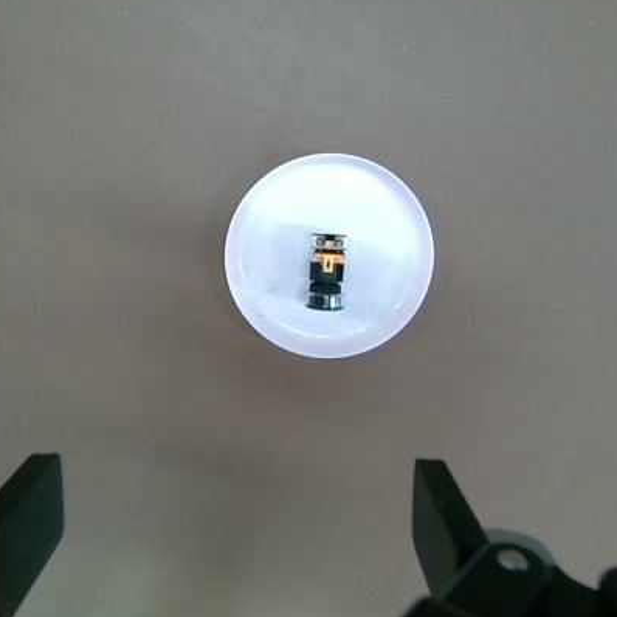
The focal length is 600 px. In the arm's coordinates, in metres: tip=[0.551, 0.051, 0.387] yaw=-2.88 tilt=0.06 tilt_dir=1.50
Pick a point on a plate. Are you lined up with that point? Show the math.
Plate: at (262, 267)
Spot straight below the gripper: (274, 249)
Error right in the picture: about -0.010 m
Error up in the picture: about -0.016 m
Picture right, in the arm's axes = (cos(yaw), sin(yaw)) = (cos(-2.88), sin(-2.88)) = (-0.966, -0.259)
Picture up, in the arm's axes = (-sin(yaw), cos(yaw)) = (0.259, -0.966)
Move = error right * picture right + error up * picture up = -0.010 * (-0.966, -0.259) + (-0.016) * (0.259, -0.966) = (0.006, 0.018) m
New position = tip + move = (0.551, 0.051) + (0.006, 0.018) = (0.557, 0.069) m
Length of the move = sqrt(0.006^2 + 0.018^2) = 0.019 m
Lined up (within 0.02 m)? 0.019 < 0.02, so yes
